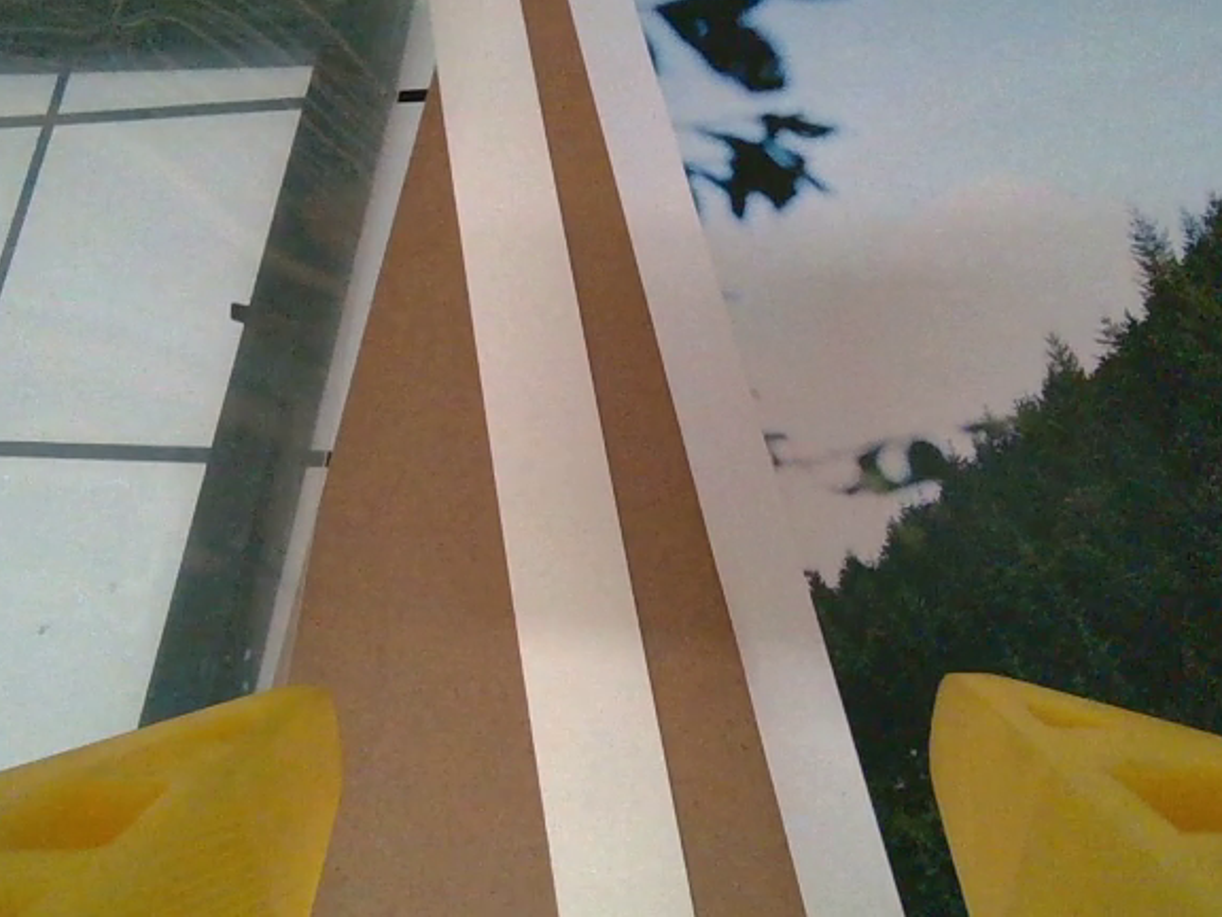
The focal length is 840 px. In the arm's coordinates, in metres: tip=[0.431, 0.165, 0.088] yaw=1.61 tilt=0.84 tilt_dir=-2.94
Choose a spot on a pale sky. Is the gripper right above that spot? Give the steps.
Pale sky: pixel (953, 217)
Where the gripper would land: (697, 730)
Offset right in the image ~ 0.061 m
Offset up in the image ~ 0.104 m
Image right, in the arm's axes = (cos(yaw), sin(yaw)) = (cos(1.61), sin(1.61)) = (-0.039, 0.999)
Image up, in the arm's axes = (-sin(yaw), cos(yaw)) = (-0.999, -0.039)
Move = offset right * image right + offset up * image up = 0.061 * (-0.039, 0.999) + 0.104 * (-0.999, -0.039) = (-0.106, 0.057) m
New position = tip + move = (0.431, 0.165) + (-0.106, 0.057) = (0.325, 0.222) m
Distance to move = sqrt((-0.106)**2 + 0.057**2) = 0.120 m
Lined up (within 0.02 m)? 0.120 >= 0.02, so no
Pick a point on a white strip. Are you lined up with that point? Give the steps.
White strip: pixel (561, 601)
Where the gripper would land: (697, 730)
Offset right in the image ~ -0.027 m
Offset up in the image ~ 0.025 m
Image right, in the arm's axes = (cos(yaw), sin(yaw)) = (cos(1.61), sin(1.61)) = (-0.039, 0.999)
Image up, in the arm's axes = (-sin(yaw), cos(yaw)) = (-0.999, -0.039)
Move = offset right * image right + offset up * image up = -0.027 * (-0.039, 0.999) + 0.025 * (-0.999, -0.039) = (-0.024, -0.028) m
New position = tip + move = (0.431, 0.165) + (-0.024, -0.028) = (0.407, 0.137) m
Distance to move = sqrt((-0.024)**2 + (-0.028)**2) = 0.037 m
Lined up (within 0.02 m)? 0.037 >= 0.02, so no
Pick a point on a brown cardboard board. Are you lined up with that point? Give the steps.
Brown cardboard board: pixel (412, 601)
Where the gripper would land: (697, 730)
Offset right in the image ~ -0.060 m
Offset up in the image ~ 0.026 m
Image right, in the arm's axes = (cos(yaw), sin(yaw)) = (cos(1.61), sin(1.61)) = (-0.039, 0.999)
Image up, in the arm's axes = (-sin(yaw), cos(yaw)) = (-0.999, -0.039)
Move = offset right * image right + offset up * image up = -0.060 * (-0.039, 0.999) + 0.026 * (-0.999, -0.039) = (-0.024, -0.061) m
New position = tip + move = (0.431, 0.165) + (-0.024, -0.061) = (0.407, 0.104) m
Distance to move = sqrt((-0.024)**2 + (-0.061)**2) = 0.066 m
Lined up (within 0.02 m)? 0.066 >= 0.02, so no
